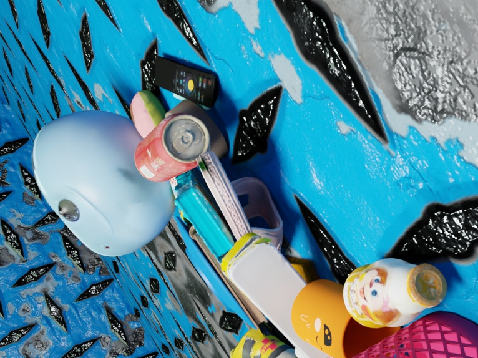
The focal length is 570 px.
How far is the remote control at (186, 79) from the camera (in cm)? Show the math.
Edge pixels: (154, 72), (217, 92)
Actual size across the view ≈ 8.6 cm
Size in the image = sqrt((217 - 154)^2 + (92 - 72)^2) = 66 px
Distance from the camera = focal length * actual size / size in the image = 570 * 8.6 / 66 = 74.3 cm
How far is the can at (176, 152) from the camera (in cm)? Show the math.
Edge pixels: (143, 176), (201, 121)
Actual size across the view ≈ 10.2 cm
Size in the image = sqrt((201 - 143)^2 + (176 - 121)^2) = 80 px
Distance from the camera = focal length * actual size / size in the image = 570 * 10.2 / 80 = 72.7 cm
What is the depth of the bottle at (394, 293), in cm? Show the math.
Edge pixels: (343, 292), (446, 292)
Actual size across the view ≈ 9.4 cm
Size in the image = 446 - 343 = 103 px
Distance from the camera = focal length * actual size / size in the image = 570 * 9.4 / 103 = 52.0 cm
